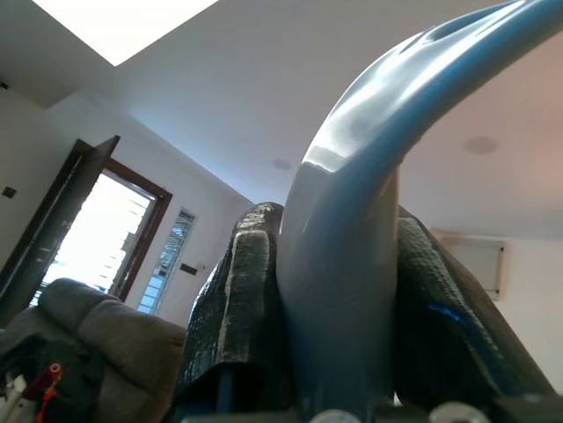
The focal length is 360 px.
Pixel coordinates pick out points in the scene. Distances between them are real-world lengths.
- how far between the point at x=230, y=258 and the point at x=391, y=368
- 3.4 centimeters.
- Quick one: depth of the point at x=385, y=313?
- 6.0 centimeters.
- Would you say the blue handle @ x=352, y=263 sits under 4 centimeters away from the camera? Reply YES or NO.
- NO.
